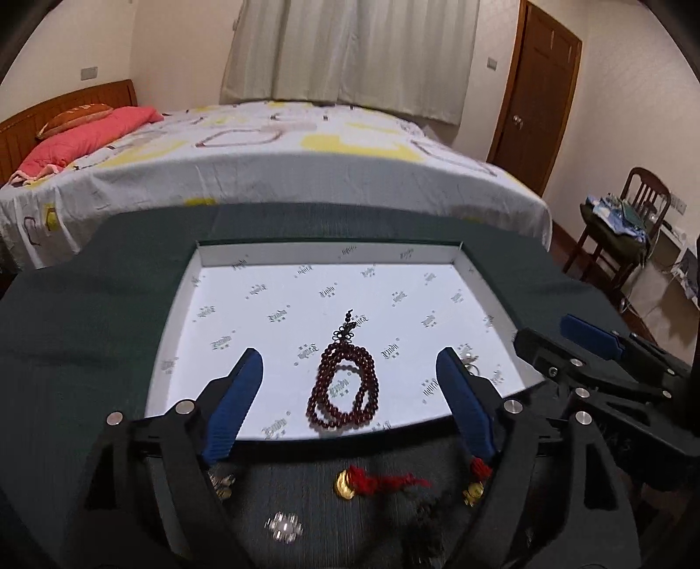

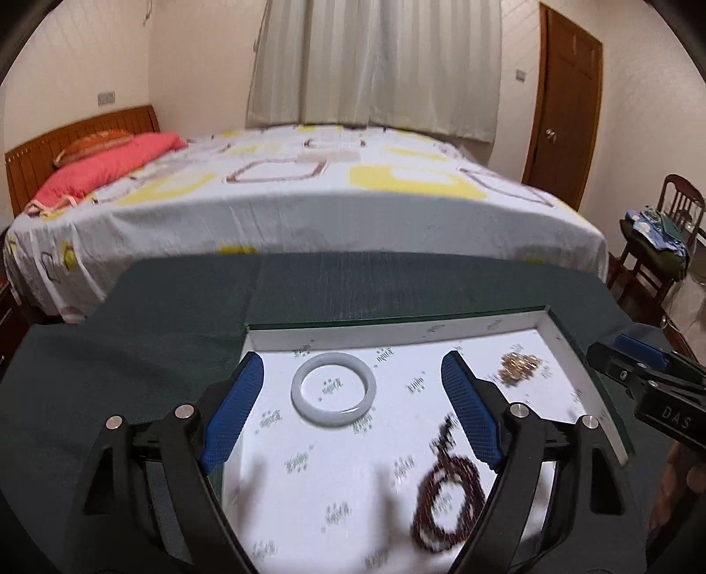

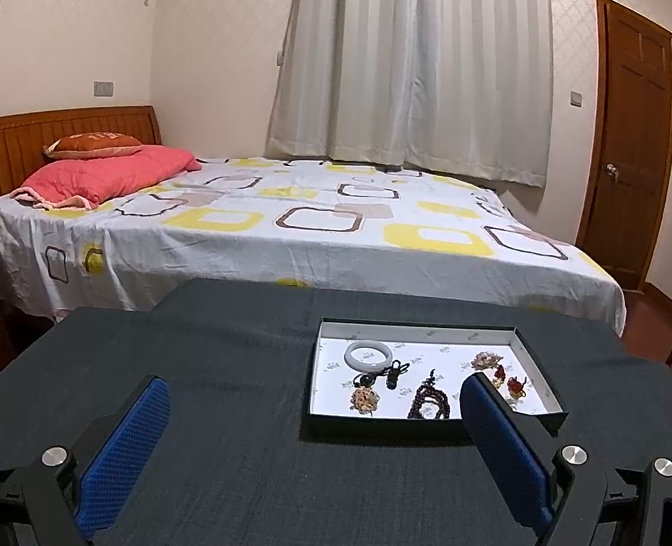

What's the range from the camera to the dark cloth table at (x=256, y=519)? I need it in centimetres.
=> About 28.0 cm
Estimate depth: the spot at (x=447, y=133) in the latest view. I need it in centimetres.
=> About 191.7 cm
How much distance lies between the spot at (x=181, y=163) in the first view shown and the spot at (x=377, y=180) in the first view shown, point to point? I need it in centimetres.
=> About 39.6 cm
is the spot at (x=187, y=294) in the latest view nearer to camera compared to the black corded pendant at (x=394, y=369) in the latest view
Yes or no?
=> No
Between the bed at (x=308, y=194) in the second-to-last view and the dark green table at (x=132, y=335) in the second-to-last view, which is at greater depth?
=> The bed
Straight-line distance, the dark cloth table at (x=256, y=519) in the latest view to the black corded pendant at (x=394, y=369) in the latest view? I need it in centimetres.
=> About 28.4 cm
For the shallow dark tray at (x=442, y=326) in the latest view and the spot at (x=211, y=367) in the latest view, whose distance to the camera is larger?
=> The shallow dark tray at (x=442, y=326) in the latest view
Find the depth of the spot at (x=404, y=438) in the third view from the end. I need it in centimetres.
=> About 17.3 cm
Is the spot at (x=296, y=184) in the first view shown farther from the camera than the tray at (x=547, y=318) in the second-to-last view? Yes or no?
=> Yes
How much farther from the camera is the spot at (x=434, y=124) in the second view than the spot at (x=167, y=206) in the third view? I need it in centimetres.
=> 42.4 cm
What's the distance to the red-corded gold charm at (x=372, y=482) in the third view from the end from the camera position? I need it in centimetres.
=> About 14.0 cm
